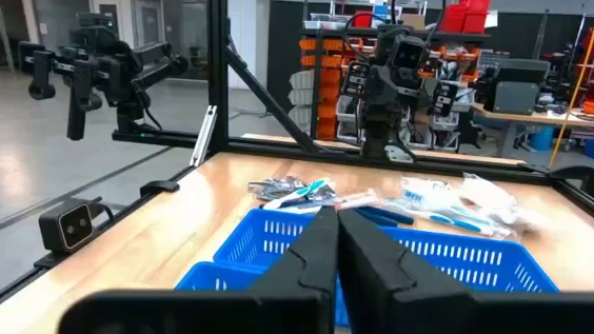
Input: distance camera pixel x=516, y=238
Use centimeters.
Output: Approximately 46.4 centimeters.
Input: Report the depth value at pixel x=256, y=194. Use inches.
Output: The depth is 22.7 inches.
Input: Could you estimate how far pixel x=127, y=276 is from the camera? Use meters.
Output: I'd estimate 0.360 meters.
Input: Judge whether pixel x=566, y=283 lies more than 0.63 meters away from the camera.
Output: no
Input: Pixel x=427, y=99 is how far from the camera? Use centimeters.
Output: The camera is 51.9 centimeters from pixel x=427, y=99.
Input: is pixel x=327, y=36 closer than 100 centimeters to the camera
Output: no
